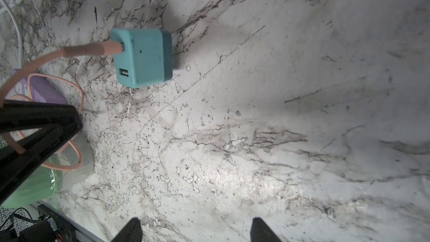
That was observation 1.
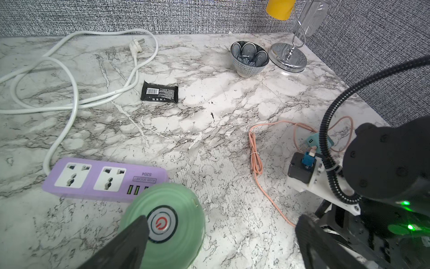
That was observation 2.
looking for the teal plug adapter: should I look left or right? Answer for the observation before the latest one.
left
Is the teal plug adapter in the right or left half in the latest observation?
right
